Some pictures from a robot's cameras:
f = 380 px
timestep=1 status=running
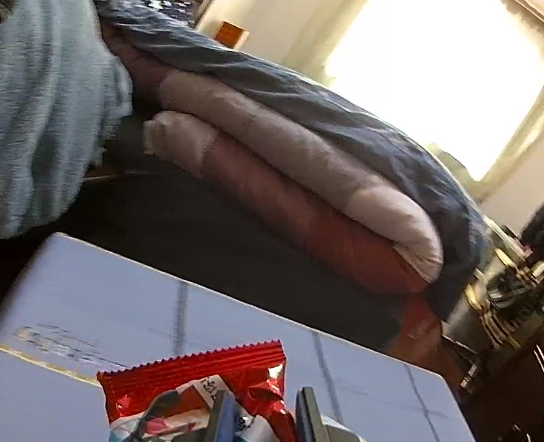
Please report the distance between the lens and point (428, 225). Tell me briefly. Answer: It's about 55.5 cm away.
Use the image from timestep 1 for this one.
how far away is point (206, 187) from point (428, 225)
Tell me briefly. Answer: Around 36.7 cm, point to point.
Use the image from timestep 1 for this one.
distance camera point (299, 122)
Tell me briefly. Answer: Depth: 62.6 cm.
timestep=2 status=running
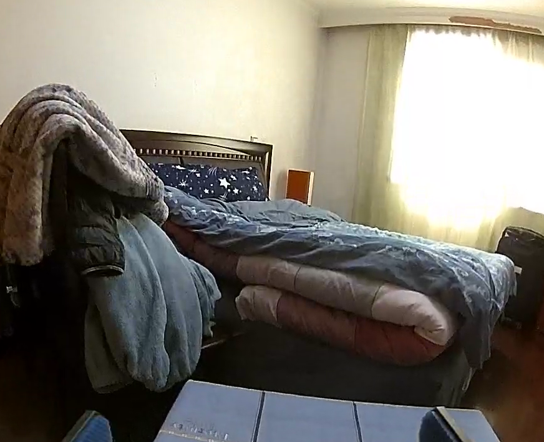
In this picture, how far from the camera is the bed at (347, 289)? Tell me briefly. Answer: It's about 84.1 cm away.
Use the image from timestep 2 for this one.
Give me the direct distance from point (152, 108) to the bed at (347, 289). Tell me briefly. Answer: Best guess: 207.1 cm.
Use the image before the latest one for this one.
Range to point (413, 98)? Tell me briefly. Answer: Its depth is about 287.1 cm.
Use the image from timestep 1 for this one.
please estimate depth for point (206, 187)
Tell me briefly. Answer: I'd estimate 65.1 cm.
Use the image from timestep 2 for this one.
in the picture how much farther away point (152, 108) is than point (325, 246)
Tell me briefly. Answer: 150.2 cm.
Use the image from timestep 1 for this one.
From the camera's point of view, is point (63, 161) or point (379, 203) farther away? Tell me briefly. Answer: Point (379, 203) is further.
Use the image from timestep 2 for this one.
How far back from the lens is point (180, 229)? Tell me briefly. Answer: Point (180, 229) sits about 125.0 cm away.
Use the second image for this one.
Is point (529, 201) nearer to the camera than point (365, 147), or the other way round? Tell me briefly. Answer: point (529, 201)
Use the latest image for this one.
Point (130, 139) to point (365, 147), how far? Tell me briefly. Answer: roughly 217.1 cm
